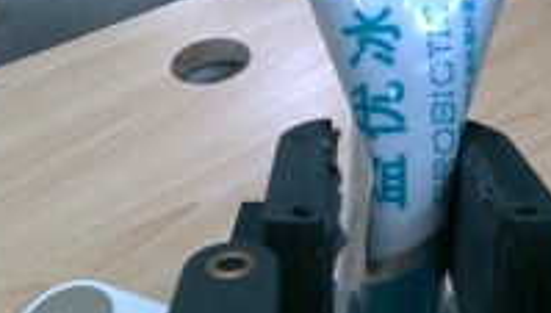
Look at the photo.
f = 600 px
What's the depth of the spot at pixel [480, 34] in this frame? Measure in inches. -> Roughly 3.3 inches from the viewpoint.
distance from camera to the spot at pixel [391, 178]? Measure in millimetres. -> Roughly 88 millimetres from the viewpoint.
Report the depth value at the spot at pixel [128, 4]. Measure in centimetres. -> The camera is 167.2 centimetres from the spot at pixel [128, 4].
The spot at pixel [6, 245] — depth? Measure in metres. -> About 0.285 metres from the camera.
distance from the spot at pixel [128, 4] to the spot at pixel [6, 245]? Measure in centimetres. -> Somewhere around 148.8 centimetres.
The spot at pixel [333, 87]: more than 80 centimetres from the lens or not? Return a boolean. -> false
